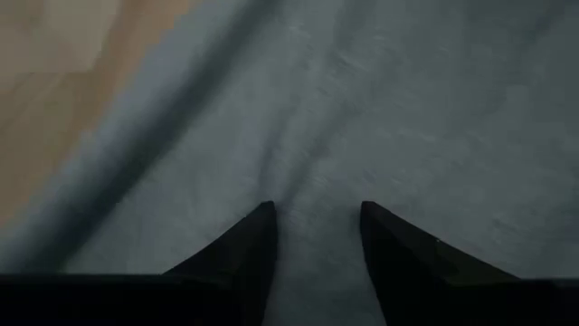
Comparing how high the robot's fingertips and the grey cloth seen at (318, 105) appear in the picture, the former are lower.
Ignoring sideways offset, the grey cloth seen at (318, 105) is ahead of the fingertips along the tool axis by 3.3 cm.
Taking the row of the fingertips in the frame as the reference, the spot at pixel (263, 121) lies above it.
